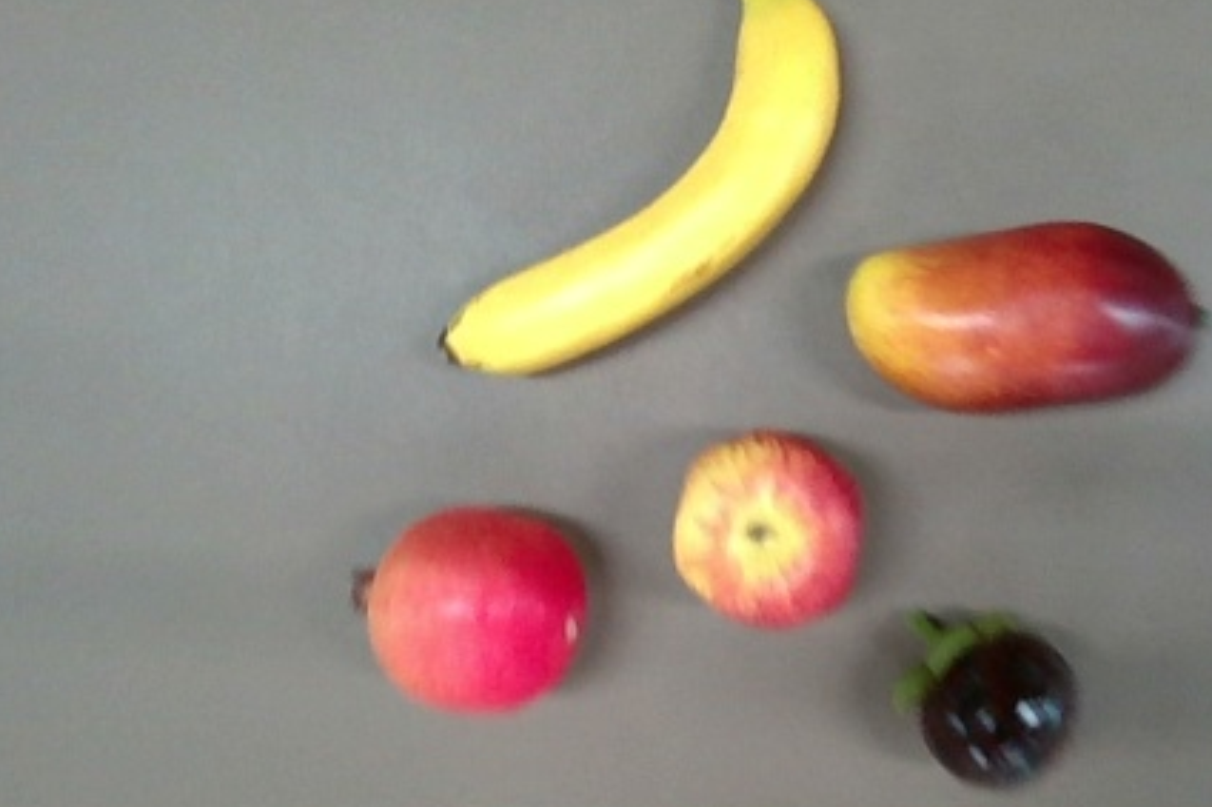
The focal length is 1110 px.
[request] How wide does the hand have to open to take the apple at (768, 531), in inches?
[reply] 2.6 inches
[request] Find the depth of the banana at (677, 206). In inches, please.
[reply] 15.4 inches
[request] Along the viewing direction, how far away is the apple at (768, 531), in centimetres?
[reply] 37.9 centimetres
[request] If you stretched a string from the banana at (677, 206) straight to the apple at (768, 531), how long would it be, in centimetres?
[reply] 12.0 centimetres
